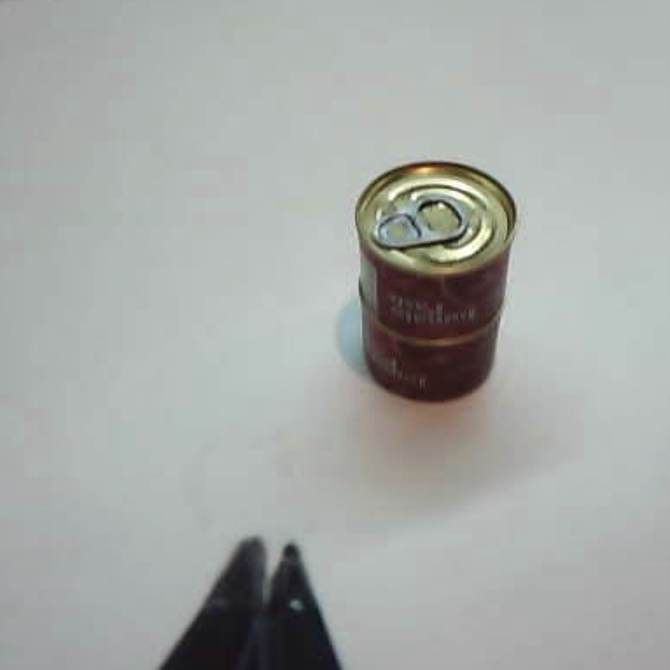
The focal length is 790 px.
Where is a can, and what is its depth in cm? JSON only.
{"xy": [434, 219], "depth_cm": 26.2}
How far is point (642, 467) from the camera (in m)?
0.278
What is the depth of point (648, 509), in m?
0.267
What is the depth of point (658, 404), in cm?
29.5
